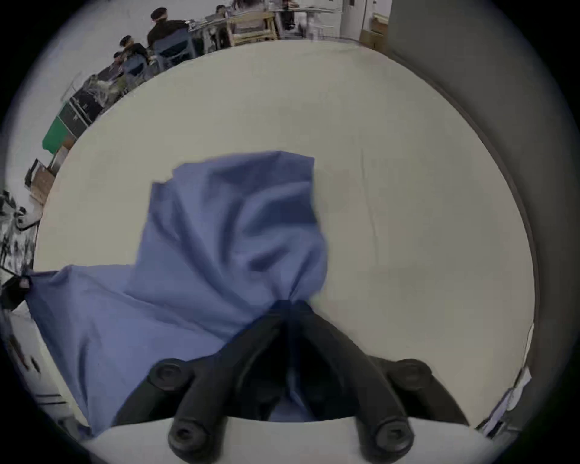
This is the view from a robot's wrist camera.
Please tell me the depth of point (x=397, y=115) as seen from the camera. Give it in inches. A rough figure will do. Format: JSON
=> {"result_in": 7}
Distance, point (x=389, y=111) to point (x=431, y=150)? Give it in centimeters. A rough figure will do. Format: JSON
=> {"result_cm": 9}
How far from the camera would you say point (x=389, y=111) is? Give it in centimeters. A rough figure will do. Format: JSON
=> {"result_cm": 19}
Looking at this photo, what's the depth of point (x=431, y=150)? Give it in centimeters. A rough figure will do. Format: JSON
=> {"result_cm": 16}
